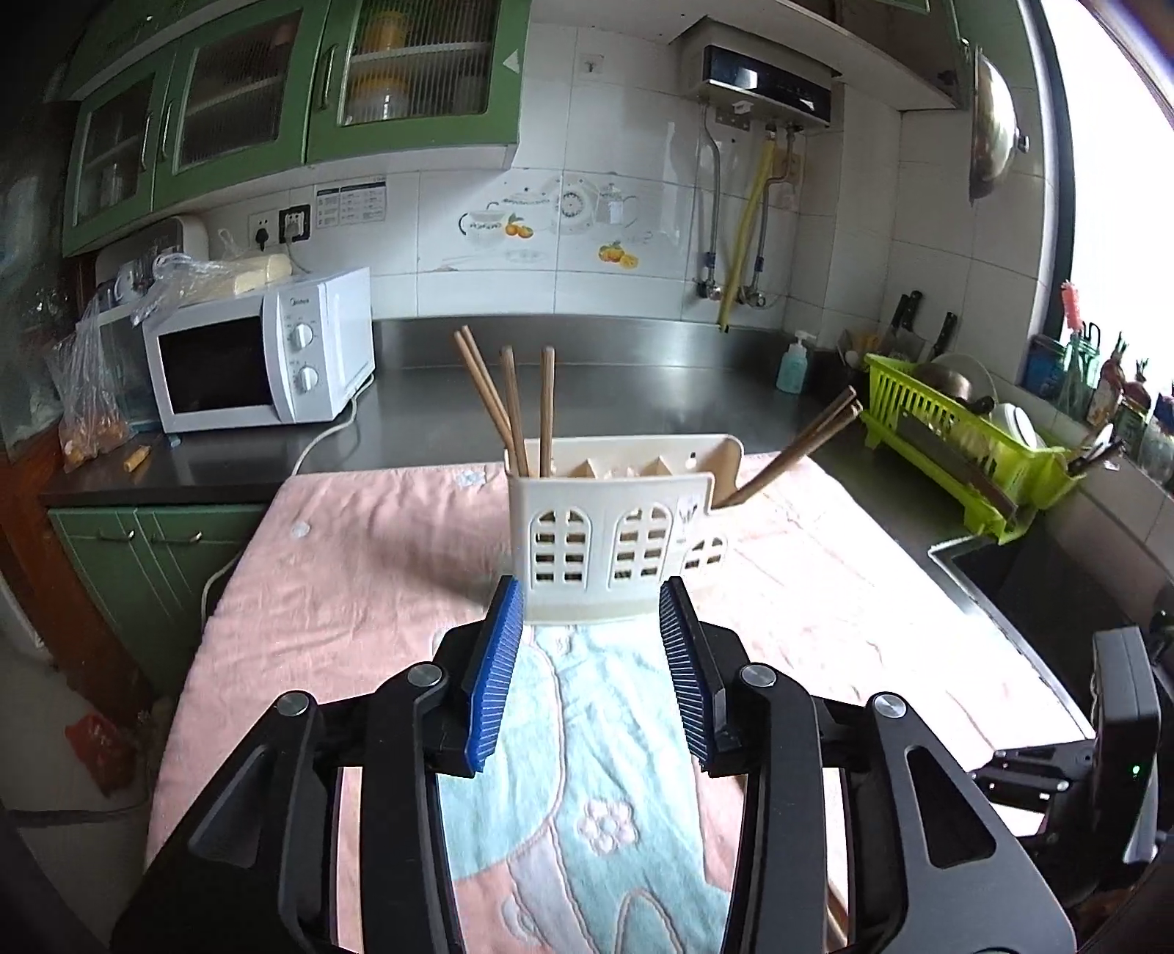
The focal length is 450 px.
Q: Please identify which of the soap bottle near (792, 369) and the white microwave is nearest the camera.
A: The white microwave.
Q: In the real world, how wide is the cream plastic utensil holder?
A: 17cm.
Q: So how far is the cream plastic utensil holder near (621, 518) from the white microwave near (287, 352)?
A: 65cm.
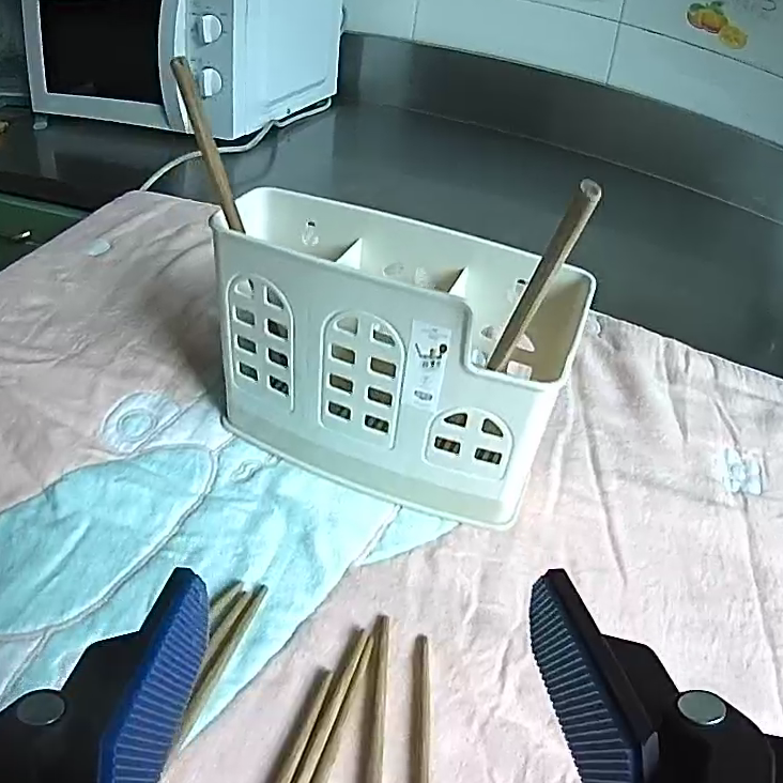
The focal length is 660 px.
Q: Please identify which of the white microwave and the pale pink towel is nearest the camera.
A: The pale pink towel.
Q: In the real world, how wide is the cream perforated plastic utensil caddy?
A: 19cm.
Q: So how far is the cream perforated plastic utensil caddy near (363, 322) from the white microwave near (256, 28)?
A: 64cm.
